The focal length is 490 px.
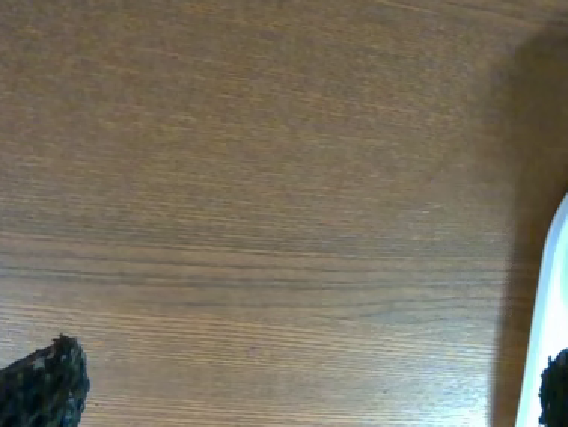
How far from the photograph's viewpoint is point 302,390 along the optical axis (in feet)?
0.890

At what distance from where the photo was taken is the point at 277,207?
25.8 centimetres

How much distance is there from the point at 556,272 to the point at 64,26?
0.280 metres

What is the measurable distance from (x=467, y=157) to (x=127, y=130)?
180 mm

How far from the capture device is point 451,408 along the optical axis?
280mm

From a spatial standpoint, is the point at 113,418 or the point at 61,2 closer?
the point at 61,2

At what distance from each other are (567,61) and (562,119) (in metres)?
0.033

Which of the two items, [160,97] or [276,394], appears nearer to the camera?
[160,97]

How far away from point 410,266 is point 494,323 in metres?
0.063

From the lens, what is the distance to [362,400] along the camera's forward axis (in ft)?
0.903

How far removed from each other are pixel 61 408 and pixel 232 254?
0.555 feet

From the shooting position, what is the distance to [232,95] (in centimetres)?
25.0

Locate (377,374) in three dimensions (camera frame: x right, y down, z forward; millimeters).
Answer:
(53, 91, 274)

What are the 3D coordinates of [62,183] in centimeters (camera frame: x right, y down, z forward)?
(-10.8, -1.5, 24.9)

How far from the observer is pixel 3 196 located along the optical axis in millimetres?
247

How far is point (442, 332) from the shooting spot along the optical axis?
27.4cm

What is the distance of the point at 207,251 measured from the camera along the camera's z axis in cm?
25.8

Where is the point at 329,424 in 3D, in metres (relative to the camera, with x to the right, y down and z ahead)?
(0.026, 0.118, 0.275)

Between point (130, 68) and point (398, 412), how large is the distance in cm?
23.5

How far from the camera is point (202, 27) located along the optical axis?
0.804ft
